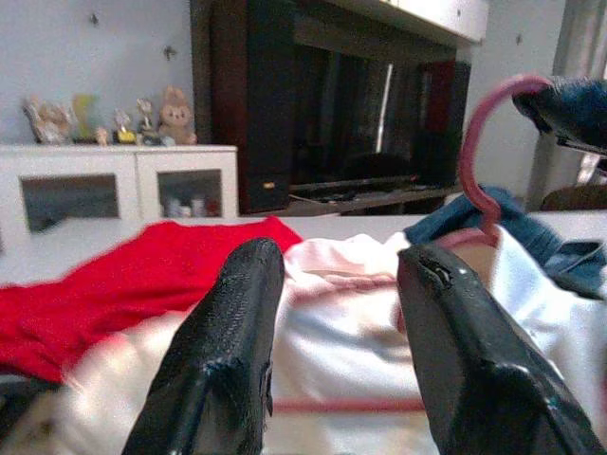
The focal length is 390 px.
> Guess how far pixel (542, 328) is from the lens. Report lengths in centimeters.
22.7cm
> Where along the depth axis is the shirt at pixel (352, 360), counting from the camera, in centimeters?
22.2cm
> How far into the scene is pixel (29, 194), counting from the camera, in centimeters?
102.7cm
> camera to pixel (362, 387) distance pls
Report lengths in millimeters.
221mm
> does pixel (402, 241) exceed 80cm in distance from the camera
No
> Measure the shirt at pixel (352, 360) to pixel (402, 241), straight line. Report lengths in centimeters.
38.8cm
